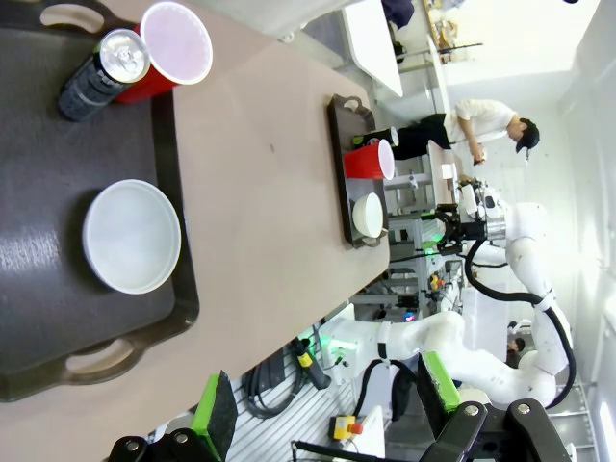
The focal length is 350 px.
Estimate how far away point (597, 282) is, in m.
3.633
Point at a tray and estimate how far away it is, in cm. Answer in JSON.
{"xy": [61, 315], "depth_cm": 29.0}
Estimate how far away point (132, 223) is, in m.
0.362
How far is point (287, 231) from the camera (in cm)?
66.1
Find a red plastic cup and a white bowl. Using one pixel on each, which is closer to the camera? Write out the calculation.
Red plastic cup: at (369, 163), depth ≈ 80.7 cm
White bowl: at (131, 236), depth ≈ 36.1 cm
Compare the depths: 36.1 < 80.7
Answer: white bowl
